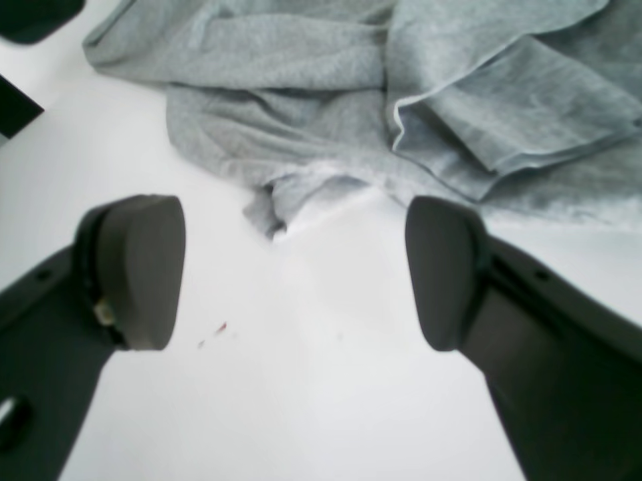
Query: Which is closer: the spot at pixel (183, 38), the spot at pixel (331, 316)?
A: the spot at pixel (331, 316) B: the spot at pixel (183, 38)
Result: A
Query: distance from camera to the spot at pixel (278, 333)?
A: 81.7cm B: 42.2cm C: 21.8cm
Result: C
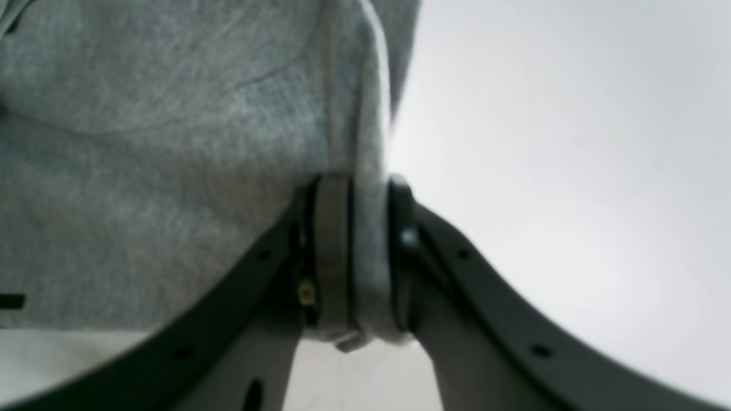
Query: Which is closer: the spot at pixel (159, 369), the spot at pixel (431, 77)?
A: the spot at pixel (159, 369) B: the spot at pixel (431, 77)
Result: A
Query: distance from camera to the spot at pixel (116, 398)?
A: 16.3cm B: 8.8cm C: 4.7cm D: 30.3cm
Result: C
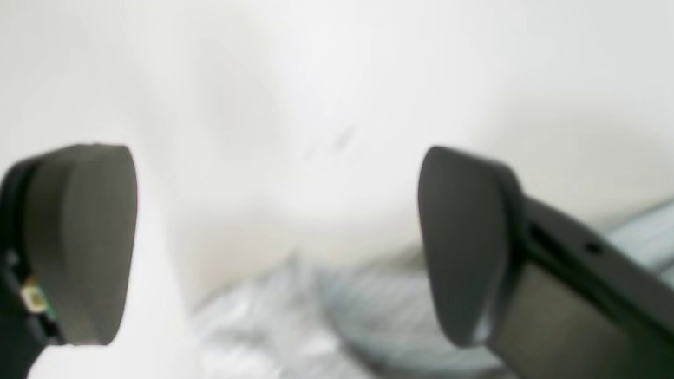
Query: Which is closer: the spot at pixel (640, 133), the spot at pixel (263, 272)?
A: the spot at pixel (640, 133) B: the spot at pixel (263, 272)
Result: B
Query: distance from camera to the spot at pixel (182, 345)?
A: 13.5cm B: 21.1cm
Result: B
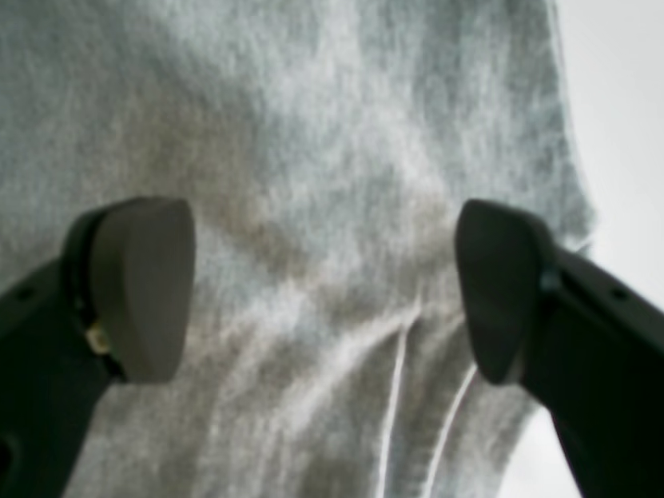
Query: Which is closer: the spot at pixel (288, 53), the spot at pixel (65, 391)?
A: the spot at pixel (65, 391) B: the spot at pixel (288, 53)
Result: A
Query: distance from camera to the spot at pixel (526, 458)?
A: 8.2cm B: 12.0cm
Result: B
